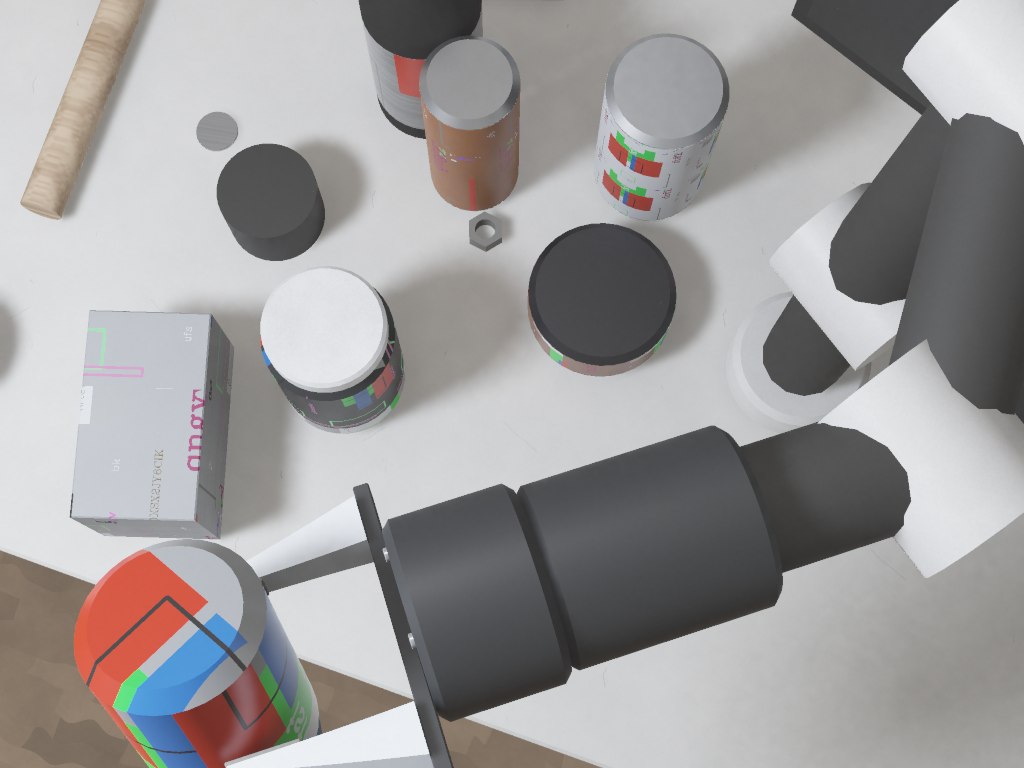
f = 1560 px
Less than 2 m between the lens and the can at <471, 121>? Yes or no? Yes.
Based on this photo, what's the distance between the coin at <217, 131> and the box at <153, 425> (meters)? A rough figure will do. Around 0.21 m, point to point.
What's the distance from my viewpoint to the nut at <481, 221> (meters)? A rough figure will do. About 0.93 m.
